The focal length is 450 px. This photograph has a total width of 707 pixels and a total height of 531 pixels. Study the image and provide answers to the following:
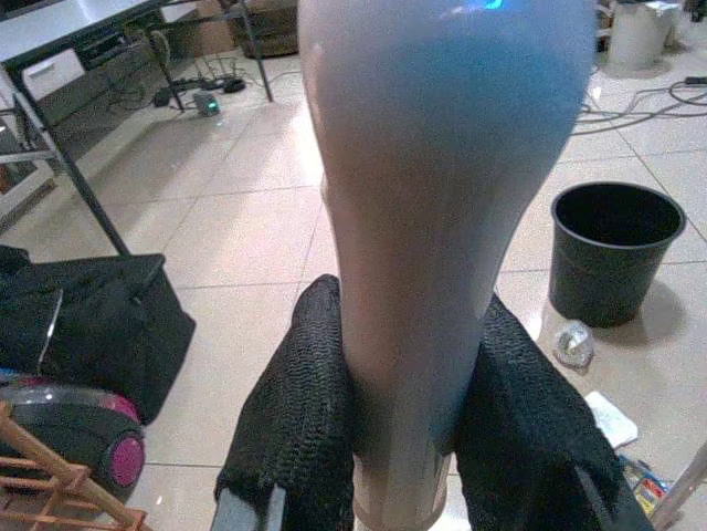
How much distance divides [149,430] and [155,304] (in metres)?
0.277

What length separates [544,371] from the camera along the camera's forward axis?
0.221 feet

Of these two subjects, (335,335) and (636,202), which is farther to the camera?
(636,202)

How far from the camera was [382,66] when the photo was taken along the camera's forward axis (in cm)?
5.3

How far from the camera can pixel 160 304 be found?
1059 millimetres

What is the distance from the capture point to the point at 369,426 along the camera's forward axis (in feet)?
0.229

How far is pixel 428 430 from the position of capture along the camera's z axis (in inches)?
2.69

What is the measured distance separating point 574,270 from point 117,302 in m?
0.936

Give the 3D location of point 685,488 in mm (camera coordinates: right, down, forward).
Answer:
(359, 240, 498)

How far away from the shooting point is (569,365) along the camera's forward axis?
93.6 cm

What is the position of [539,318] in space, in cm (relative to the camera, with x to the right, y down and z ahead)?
(41.9, 11.4, 104.3)

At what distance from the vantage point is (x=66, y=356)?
84.5 centimetres

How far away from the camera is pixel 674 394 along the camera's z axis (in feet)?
2.821

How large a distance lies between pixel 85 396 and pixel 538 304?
97.1 cm

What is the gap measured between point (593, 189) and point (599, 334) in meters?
0.319

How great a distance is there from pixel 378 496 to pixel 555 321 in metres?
1.047

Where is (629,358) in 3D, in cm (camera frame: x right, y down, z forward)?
(55.7, 18.5, 92.7)

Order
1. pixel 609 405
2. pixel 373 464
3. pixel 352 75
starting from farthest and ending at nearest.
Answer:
pixel 609 405 → pixel 373 464 → pixel 352 75

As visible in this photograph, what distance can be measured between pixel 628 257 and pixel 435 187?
36.81 inches

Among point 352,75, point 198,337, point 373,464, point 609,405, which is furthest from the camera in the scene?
point 198,337

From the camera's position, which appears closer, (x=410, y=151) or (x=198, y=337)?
(x=410, y=151)

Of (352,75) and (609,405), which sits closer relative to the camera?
(352,75)

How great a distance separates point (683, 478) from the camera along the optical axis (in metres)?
0.497
